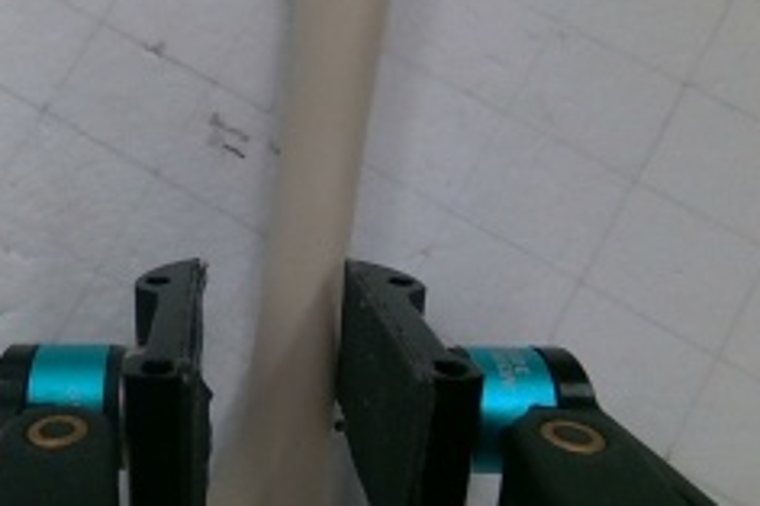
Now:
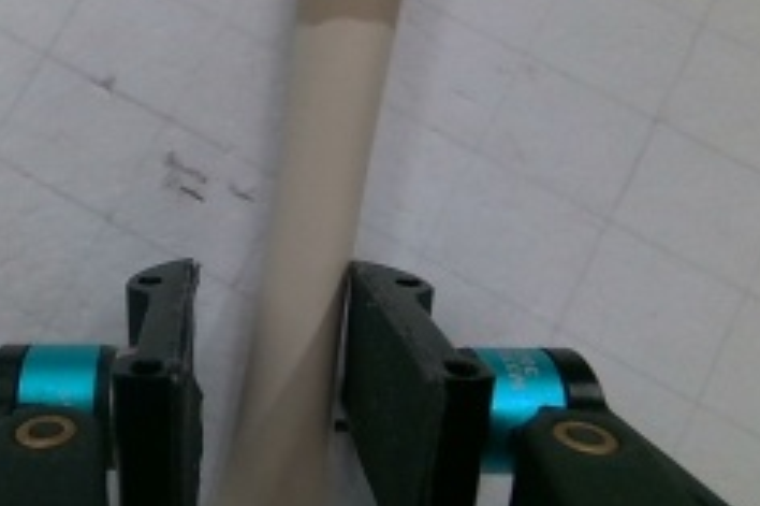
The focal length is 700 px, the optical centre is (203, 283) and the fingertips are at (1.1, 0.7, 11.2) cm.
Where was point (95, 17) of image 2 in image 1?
out of view
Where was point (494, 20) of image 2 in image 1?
out of view
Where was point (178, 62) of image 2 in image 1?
[223, 29]
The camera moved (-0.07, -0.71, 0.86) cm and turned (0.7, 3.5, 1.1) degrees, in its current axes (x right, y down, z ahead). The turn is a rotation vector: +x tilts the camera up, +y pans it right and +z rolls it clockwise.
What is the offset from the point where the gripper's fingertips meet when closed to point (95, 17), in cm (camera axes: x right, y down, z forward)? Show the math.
Same point in image 1: out of view, so can't triangulate
Estimated depth ≈ 11.9 cm
Right of the camera = (x − centre x) × depth / focal length = (95 − 203) × 11.9 / 700 = -1.8 cm
Down from the camera = (y − centre y) × depth / focal length = (17 − 283) × 11.9 / 700 = -4.5 cm
Offset = (right, down, depth) − fingertips = (-1.8, -4.5, 11.9) − (1.1, 0.7, 11.2) = (-2.9, -5.2, 0.7) cm
Between the fingers? no
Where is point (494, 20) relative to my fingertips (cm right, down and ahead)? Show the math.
Same point in image 1: out of view, so can't triangulate
Estimated depth ≈ 11.8 cm
Right of the camera = (x − centre x) × depth / focal length = (494 − 203) × 11.8 / 700 = 4.9 cm
Down from the camera = (y − centre y) × depth / focal length = (20 − 283) × 11.8 / 700 = -4.4 cm
Offset = (right, down, depth) − fingertips = (4.9, -4.4, 11.8) − (1.1, 0.7, 11.2) = (3.8, -5.1, 0.6) cm
Between the fingers? no
